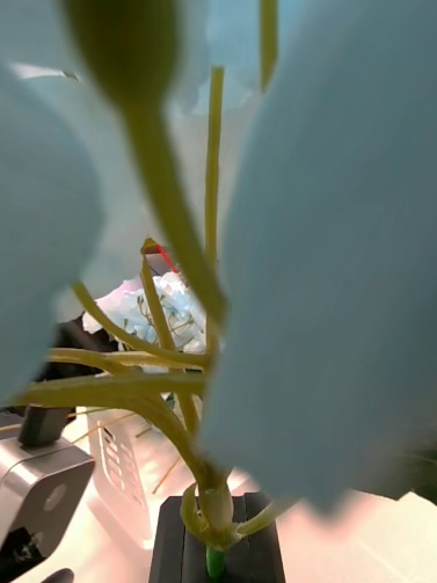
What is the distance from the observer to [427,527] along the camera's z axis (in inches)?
15.95

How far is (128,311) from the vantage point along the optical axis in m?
0.626

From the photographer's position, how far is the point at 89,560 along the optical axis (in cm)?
55.6

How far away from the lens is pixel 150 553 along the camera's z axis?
477 mm

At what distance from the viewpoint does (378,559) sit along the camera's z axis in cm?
40.2

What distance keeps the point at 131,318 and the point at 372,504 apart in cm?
36.4

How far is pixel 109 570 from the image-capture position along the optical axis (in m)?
0.530

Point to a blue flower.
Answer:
(341, 256)

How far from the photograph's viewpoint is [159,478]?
60.4cm

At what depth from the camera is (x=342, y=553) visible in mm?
421

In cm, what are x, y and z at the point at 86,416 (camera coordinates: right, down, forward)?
(-17.6, 16.7, 60.6)

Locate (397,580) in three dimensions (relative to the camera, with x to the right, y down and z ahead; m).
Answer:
(0.147, 0.239, 0.382)
